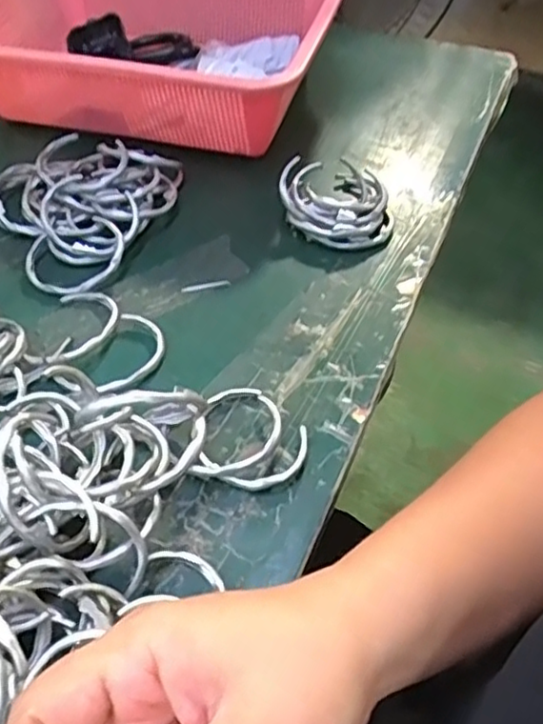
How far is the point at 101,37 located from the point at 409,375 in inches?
33.69

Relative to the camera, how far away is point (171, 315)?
42.8 cm

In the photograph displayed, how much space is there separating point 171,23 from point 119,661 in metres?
0.600

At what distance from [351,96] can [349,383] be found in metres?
0.306

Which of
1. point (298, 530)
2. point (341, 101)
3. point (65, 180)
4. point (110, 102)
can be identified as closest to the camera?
point (298, 530)

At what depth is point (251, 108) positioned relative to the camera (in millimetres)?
470

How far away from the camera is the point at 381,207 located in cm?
45.8

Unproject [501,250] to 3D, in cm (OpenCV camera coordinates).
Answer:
(49.5, -24.1, 141.0)

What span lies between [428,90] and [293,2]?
140 millimetres

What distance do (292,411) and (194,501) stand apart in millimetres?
76

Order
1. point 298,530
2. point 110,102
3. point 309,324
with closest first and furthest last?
point 298,530
point 309,324
point 110,102

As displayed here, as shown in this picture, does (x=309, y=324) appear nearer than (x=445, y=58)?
Yes

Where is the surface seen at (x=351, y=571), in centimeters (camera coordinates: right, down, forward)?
(2.8, 7.2, 22.7)

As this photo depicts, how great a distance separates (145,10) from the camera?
2.049ft

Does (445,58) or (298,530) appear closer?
(298,530)

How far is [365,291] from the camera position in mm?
432

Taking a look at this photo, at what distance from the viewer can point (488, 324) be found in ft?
4.410

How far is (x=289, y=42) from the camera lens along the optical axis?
587 mm

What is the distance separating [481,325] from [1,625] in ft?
4.013

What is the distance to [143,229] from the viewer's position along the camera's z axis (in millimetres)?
471

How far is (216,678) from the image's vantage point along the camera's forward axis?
0.617ft

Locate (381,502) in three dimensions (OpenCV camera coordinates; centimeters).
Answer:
(18.4, 23.5, 109.5)

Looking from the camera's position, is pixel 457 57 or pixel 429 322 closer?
pixel 457 57
